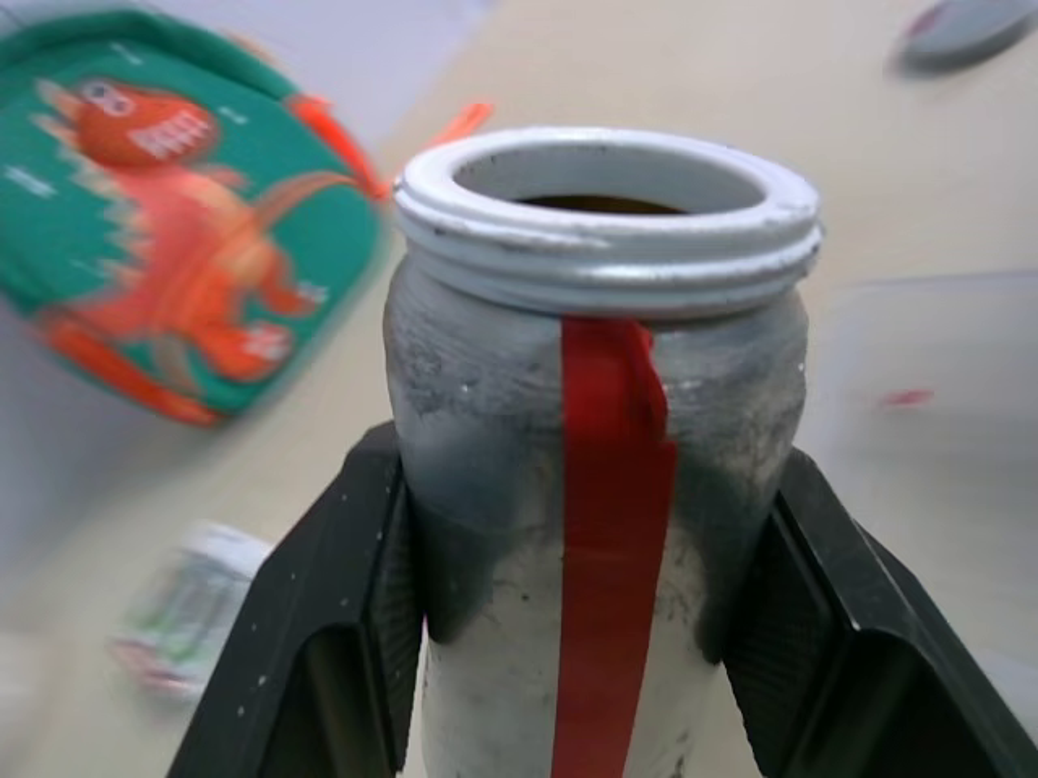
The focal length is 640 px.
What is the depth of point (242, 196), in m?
0.435
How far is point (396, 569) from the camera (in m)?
0.067
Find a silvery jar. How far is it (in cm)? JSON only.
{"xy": [600, 469], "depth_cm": 5.7}
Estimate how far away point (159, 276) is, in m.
0.410
